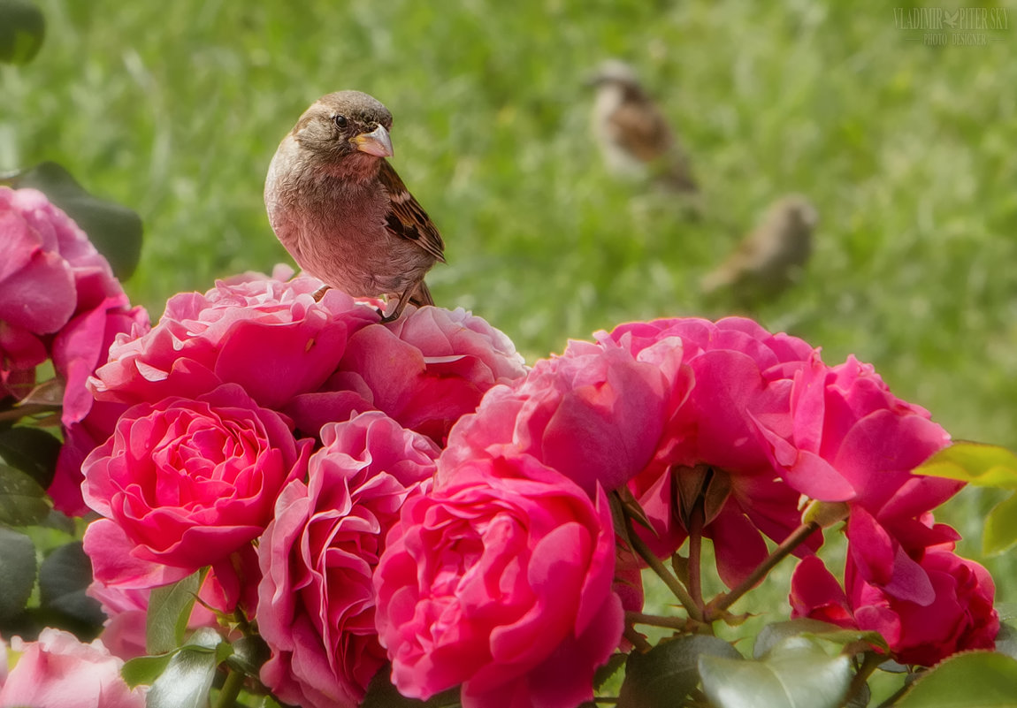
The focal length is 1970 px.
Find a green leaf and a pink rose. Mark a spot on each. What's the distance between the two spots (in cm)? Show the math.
Green leaf: at (812, 632), depth ≈ 68.5 cm
Pink rose: at (334, 559), depth ≈ 71.4 cm
Offset across the image ≈ 17.0 cm
Depth offset = 71.4 − 68.5 = 2.9 cm
Straight-line distance = √(offset across the image² + depth offset²) = √(17.0² + 2.9²) = 17.2 cm
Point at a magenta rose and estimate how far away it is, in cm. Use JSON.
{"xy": [236, 344], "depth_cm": 76.3}
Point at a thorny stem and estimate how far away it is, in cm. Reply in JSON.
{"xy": [760, 570], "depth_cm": 70.7}
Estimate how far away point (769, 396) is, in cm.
72.0
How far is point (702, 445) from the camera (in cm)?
72.5
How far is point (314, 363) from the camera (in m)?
0.778
